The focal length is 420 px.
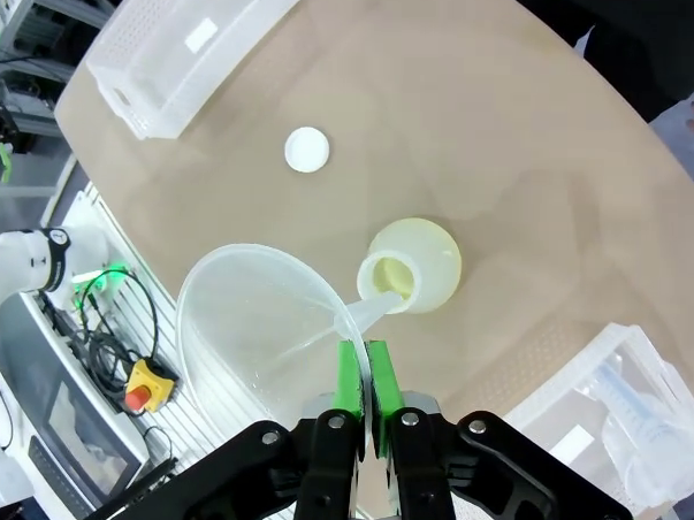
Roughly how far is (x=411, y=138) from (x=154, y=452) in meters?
0.806

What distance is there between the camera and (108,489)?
765mm

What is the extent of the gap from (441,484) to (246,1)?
61.4 cm

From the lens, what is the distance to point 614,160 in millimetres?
391

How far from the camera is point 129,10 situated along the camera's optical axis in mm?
484

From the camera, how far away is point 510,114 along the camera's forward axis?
0.421m

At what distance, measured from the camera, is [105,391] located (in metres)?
0.767

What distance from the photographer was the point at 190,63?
53.3cm

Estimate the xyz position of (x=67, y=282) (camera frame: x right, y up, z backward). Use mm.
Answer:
(-535, -41, -672)

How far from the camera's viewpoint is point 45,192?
181.9 cm

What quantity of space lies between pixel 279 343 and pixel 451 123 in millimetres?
353

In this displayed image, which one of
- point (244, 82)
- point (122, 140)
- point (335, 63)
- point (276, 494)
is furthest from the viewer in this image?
point (122, 140)

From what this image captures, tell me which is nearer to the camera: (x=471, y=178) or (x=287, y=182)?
(x=471, y=178)

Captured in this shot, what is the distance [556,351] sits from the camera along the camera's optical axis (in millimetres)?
424

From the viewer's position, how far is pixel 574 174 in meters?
0.406

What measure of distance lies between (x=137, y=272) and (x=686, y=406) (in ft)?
2.955

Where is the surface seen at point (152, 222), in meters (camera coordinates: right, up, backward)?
(-0.284, 0.055, -0.561)

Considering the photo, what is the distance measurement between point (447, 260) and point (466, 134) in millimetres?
143

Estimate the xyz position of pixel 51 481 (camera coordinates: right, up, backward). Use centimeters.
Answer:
(-85.4, -63.5, -85.8)

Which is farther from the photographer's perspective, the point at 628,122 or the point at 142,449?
the point at 142,449

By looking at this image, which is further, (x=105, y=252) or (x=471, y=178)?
(x=105, y=252)

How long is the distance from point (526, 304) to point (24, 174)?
261.4cm

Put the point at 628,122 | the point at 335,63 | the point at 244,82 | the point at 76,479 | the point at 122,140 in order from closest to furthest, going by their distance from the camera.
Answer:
the point at 628,122
the point at 335,63
the point at 244,82
the point at 122,140
the point at 76,479
